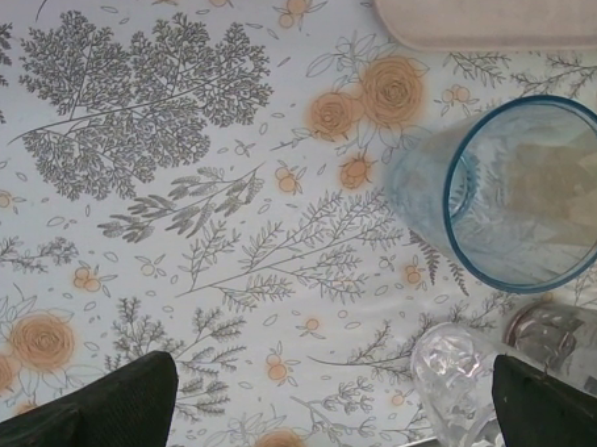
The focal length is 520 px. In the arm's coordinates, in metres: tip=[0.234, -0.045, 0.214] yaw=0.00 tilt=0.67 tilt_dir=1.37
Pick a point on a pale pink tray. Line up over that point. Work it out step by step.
Pale pink tray: at (433, 16)
Where the gripper would land: (289, 261)
Error right in the image ~ 0.093 m
Error up in the image ~ 0.155 m
Image right, in the arm's axes = (cos(yaw), sin(yaw)) = (cos(0.00), sin(0.00)) = (1.000, 0.000)
Image up, in the arm's axes = (-sin(yaw), cos(yaw)) = (0.000, 1.000)
Move = error right * image right + error up * image up = 0.093 * (1.000, 0.000) + 0.155 * (0.000, 1.000) = (0.093, 0.155) m
Goal = tip + move = (0.234, -0.045) + (0.093, 0.155) = (0.327, 0.110) m
Length of the move = sqrt(0.093**2 + 0.155**2) = 0.181 m
Lined up already (within 0.02 m)? 0.181 >= 0.02, so no
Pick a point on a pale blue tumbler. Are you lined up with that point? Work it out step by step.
Pale blue tumbler: at (514, 192)
Where the gripper would land: (289, 261)
Error right in the image ~ 0.139 m
Error up in the image ~ 0.046 m
Image right, in the arm's axes = (cos(yaw), sin(yaw)) = (cos(0.00), sin(0.00)) = (1.000, 0.000)
Image up, in the arm's axes = (-sin(yaw), cos(yaw)) = (0.000, 1.000)
Move = error right * image right + error up * image up = 0.139 * (1.000, 0.000) + 0.046 * (0.000, 1.000) = (0.139, 0.046) m
Goal = tip + move = (0.234, -0.045) + (0.139, 0.046) = (0.373, 0.001) m
Length of the move = sqrt(0.139**2 + 0.046**2) = 0.146 m
Lined up (within 0.02 m)? 0.146 >= 0.02, so no
